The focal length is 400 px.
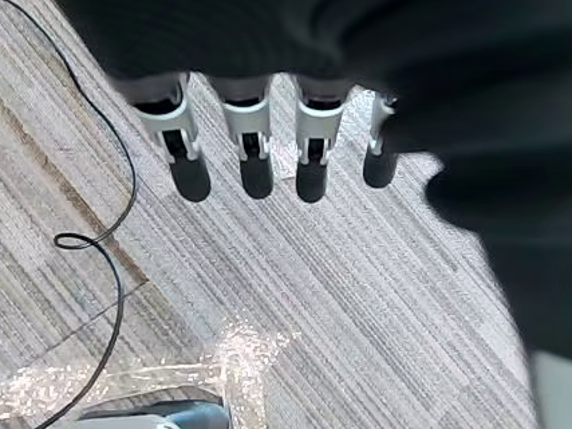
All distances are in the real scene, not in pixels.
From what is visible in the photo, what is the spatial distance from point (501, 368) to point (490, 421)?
0.281 feet

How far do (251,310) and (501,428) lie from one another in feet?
1.449

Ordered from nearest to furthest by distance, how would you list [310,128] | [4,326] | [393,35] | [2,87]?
1. [393,35]
2. [310,128]
3. [4,326]
4. [2,87]

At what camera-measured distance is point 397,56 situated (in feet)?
0.202

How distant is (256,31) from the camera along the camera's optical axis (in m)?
0.075

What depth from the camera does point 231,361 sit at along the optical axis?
0.587 meters

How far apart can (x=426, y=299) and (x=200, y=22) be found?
0.660 meters

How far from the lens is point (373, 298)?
0.645m

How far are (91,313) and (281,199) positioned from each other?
0.327 m

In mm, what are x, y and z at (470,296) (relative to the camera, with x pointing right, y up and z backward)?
(312, -140, -677)

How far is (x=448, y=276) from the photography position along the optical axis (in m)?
0.678

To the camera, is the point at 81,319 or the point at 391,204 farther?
the point at 391,204

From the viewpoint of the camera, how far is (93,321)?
571 mm

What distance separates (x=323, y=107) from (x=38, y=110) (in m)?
0.636

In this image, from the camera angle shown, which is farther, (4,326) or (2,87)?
(2,87)

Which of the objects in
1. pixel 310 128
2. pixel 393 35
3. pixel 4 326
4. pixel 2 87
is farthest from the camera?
pixel 2 87

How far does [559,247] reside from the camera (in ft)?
0.206

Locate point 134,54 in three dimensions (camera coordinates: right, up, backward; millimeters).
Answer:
(-30, 32, -83)

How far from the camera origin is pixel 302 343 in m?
0.608

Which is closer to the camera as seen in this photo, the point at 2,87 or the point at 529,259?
the point at 529,259

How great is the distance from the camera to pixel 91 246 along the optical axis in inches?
23.44

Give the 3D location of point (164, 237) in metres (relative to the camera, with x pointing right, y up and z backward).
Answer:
(-0.185, -0.036, -0.615)

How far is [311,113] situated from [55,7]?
0.723 meters
